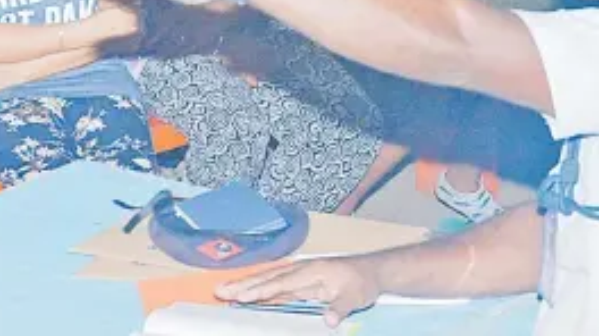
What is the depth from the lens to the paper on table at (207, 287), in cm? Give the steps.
Edge pixels: (138, 284), (284, 264)
Physical size across the line of sight ~ 23.8 cm
Size in pixels = sqrt((284 - 138)**2 + (284 - 264)**2) = 147 px
Focal length ~ 1760 px
Depth = focal length * physical size / size in pixels = 1760 * 23.8 / 147 = 285.0 cm
